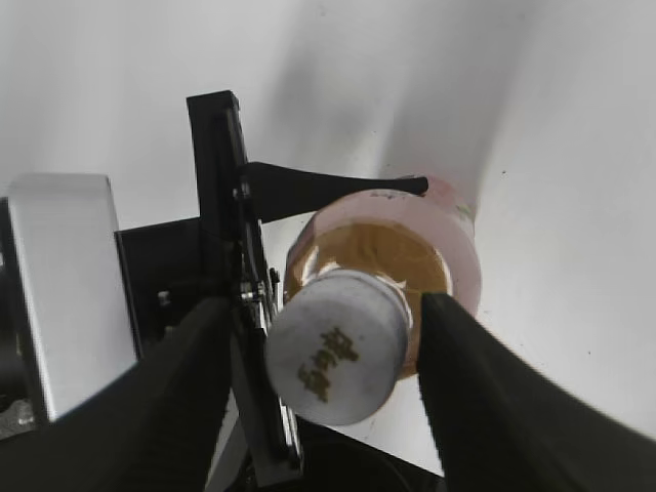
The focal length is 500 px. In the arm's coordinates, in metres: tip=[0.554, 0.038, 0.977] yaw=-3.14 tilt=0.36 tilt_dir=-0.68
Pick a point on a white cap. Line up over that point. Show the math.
White cap: at (338, 338)
Spot straight below the gripper: (325, 332)
Offset right in the image ≈ 0.007 m
Offset up in the image ≈ 0.005 m
Image right, in the arm's axes = (cos(yaw), sin(yaw)) = (cos(-3.14), sin(-3.14)) = (-1.000, -0.002)
Image up, in the arm's axes = (-sin(yaw), cos(yaw)) = (0.002, -1.000)
Move = offset right × image right + offset up × image up = 0.007 × (-1.000, -0.002) + 0.005 × (0.002, -1.000) = (-0.007, -0.005) m
New position = tip + move = (0.554, 0.038) + (-0.007, -0.005) = (0.547, 0.033) m
Distance to move = √((-0.007)² + (-0.005)²) = 0.009 m
Lined up before moving (within 0.02 m)? 0.009 < 0.02, so yes
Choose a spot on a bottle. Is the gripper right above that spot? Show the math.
Bottle: at (379, 248)
Spot straight below the gripper: (325, 332)
Offset right in the image ≈ 0.008 m
Offset up in the image ≈ 0.014 m
Image right, in the arm's axes = (cos(yaw), sin(yaw)) = (cos(-3.14), sin(-3.14)) = (-1.000, -0.002)
Image up, in the arm's axes = (-sin(yaw), cos(yaw)) = (0.002, -1.000)
Move = offset right × image right + offset up × image up = 0.008 × (-1.000, -0.002) + 0.014 × (0.002, -1.000) = (-0.008, -0.014) m
New position = tip + move = (0.554, 0.038) + (-0.008, -0.014) = (0.546, 0.024) m
Distance to move = √((-0.008)² + (-0.014)²) = 0.016 m
Lined up (within 0.02 m)? 0.016 < 0.02, so yes
